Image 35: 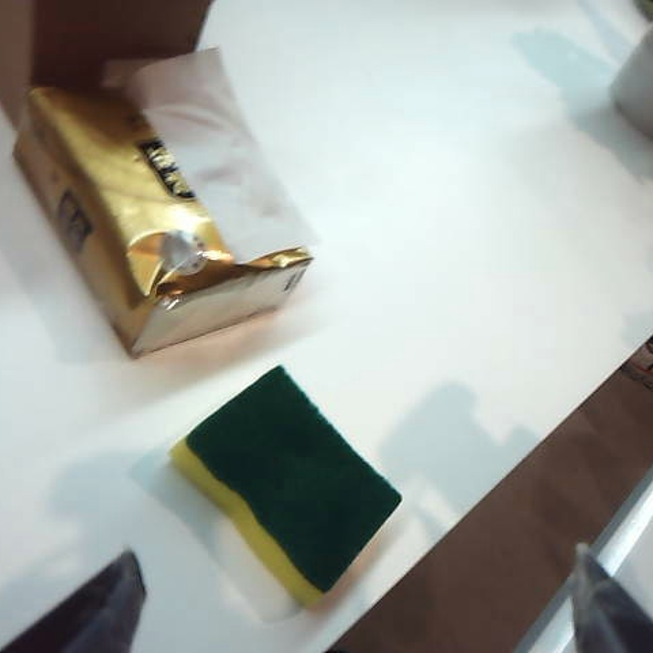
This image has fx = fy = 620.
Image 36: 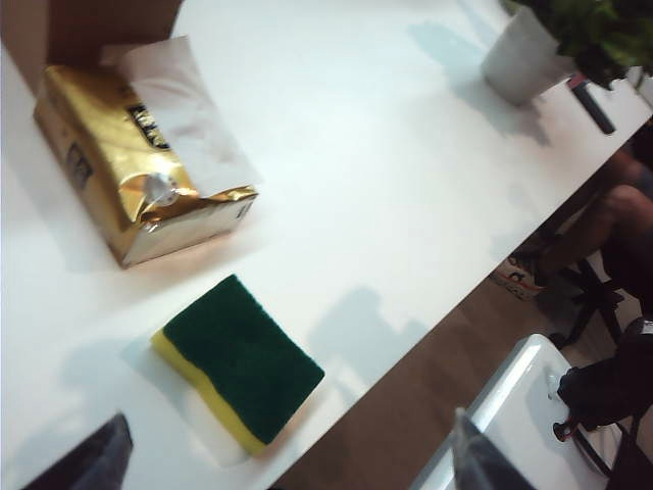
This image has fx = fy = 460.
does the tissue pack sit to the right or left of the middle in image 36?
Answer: left
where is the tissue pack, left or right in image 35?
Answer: left
